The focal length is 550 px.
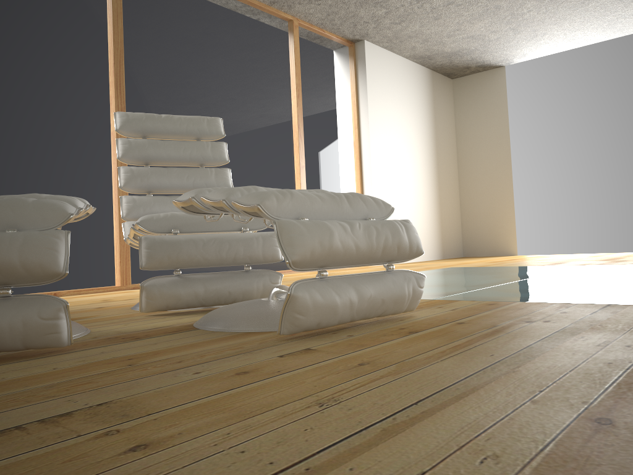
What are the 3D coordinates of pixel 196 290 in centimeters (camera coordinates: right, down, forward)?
(-46, 27, 209)

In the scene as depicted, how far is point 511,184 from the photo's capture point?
7.02 m

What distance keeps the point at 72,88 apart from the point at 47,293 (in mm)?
1315

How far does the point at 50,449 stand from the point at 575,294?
6.40ft

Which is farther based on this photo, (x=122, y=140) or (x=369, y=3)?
(x=369, y=3)

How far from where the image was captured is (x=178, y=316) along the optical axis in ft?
6.58

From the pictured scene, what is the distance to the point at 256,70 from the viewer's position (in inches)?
191

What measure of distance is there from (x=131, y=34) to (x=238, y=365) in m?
3.46

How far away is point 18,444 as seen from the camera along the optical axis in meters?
0.68

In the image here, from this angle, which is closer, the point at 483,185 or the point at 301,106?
the point at 301,106

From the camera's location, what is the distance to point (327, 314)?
1391mm

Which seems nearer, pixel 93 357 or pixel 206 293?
pixel 93 357

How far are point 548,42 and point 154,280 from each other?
5.84 metres

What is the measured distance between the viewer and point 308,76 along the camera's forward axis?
5401 millimetres

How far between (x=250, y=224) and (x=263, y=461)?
1.72 metres

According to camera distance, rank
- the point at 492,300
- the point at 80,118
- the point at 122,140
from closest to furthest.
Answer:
the point at 492,300 → the point at 122,140 → the point at 80,118

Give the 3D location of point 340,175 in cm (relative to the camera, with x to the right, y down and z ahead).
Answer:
(25, -47, 569)

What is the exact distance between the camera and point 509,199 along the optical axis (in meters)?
7.04

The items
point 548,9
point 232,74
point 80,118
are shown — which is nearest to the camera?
point 80,118

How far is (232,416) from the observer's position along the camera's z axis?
0.76m

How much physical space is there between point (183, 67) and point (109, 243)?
1.50 m

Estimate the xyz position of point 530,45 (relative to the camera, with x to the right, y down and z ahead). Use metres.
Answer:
(2.48, -2.04, 6.37)

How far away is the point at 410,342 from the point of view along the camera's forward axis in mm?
1254
